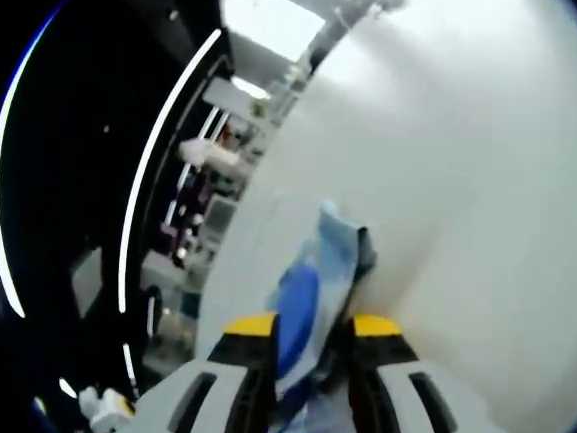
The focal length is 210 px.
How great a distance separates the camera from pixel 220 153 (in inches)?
97.67

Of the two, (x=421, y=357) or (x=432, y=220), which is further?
(x=432, y=220)

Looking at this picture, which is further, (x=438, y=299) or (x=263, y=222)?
(x=263, y=222)

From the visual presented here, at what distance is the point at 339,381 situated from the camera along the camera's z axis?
98 millimetres

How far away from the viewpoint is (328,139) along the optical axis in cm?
28.7

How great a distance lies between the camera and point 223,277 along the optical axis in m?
0.604

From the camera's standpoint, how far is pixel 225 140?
17.154 ft

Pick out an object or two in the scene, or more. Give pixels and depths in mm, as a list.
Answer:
- packet (315, 292): 133 mm

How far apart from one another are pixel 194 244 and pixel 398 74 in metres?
3.564

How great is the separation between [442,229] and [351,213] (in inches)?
3.37

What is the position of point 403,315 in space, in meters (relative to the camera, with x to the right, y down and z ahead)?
(0.058, 0.051, 0.088)

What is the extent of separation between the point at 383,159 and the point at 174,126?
5319 mm

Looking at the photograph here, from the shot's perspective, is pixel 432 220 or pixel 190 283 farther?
pixel 190 283

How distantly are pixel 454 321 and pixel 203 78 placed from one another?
5612 mm

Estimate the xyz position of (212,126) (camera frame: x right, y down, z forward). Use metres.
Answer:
(-2.072, -2.387, 5.073)

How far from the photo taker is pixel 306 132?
1.372ft

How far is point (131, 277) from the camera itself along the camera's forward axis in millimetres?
4222

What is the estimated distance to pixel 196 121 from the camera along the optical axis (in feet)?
16.047
